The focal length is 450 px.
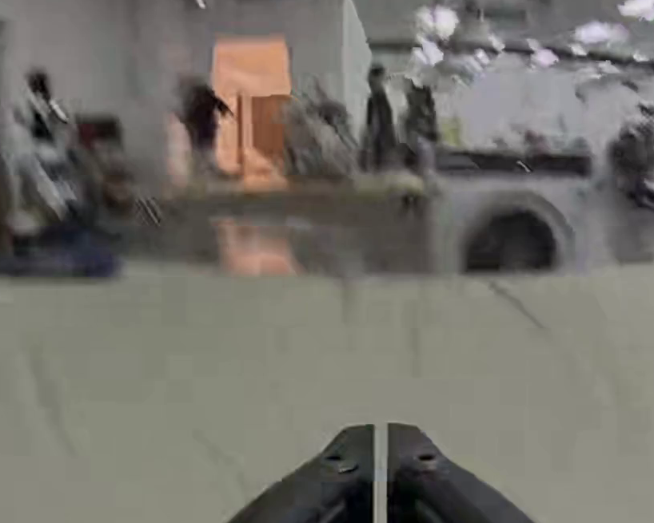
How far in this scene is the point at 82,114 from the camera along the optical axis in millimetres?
5161

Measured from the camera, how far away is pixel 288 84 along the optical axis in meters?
6.387

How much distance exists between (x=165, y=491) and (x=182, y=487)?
17 mm

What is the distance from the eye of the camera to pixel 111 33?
5.494m

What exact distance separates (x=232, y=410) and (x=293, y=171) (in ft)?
3.792

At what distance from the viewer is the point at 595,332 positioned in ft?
2.102

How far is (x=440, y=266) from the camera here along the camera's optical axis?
5.135 ft

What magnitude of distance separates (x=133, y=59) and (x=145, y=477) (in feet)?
21.791

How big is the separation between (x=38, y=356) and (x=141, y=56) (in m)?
6.305

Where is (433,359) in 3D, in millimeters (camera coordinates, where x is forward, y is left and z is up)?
(615, -146, -139)

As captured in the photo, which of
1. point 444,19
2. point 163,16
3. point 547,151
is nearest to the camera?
point 547,151

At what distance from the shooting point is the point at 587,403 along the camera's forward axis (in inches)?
18.23

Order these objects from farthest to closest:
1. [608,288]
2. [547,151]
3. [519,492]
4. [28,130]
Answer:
[28,130] → [547,151] → [608,288] → [519,492]

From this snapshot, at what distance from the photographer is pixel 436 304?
0.825 meters

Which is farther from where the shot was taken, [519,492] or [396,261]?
[396,261]

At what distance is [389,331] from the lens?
2.354 feet

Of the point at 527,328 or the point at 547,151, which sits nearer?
the point at 527,328

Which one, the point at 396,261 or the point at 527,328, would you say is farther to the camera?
the point at 396,261

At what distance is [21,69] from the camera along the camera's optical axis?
408.4 cm

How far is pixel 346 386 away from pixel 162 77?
6266mm

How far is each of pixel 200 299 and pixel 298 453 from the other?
0.501m

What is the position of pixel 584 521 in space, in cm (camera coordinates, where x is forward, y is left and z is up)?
(30.4, -20.9, -22.5)

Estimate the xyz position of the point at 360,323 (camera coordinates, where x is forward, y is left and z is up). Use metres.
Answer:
(0.753, -0.056, -0.104)
